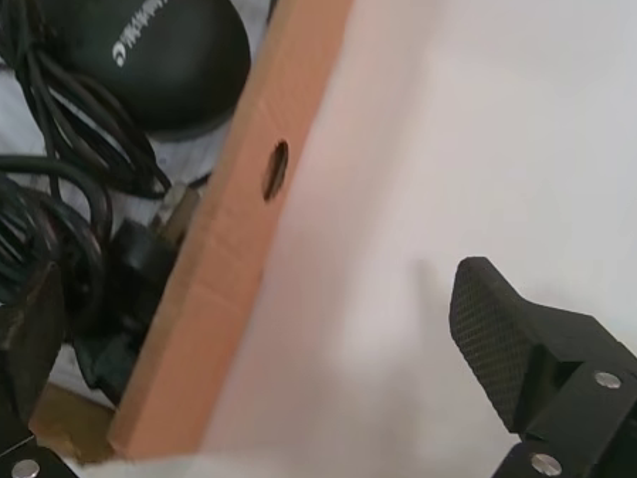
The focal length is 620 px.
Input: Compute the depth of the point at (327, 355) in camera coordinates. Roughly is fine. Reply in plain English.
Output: 8 inches from the camera.
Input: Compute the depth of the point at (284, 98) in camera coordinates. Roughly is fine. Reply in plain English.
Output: 7 inches from the camera.
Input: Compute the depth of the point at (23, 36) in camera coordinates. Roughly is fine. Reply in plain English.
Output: 8 inches from the camera.
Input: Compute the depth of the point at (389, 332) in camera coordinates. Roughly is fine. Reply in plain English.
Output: 8 inches from the camera.
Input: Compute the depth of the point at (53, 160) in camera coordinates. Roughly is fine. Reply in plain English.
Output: 8 inches from the camera.
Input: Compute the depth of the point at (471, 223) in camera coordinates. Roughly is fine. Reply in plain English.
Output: 8 inches from the camera.
